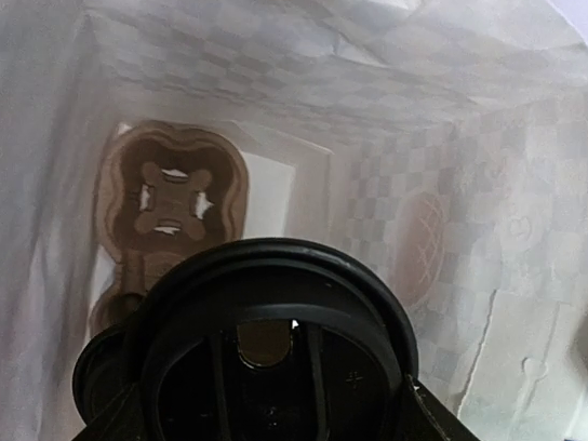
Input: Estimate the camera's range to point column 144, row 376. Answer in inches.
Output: approximately 3.1 in
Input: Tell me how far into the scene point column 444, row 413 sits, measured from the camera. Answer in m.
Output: approximately 0.074 m
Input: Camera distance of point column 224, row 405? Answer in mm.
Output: approximately 80 mm
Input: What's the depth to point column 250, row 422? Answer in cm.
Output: approximately 8.5 cm
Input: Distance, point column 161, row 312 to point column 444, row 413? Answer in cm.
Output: approximately 7.2 cm
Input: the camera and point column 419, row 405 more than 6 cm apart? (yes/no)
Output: yes
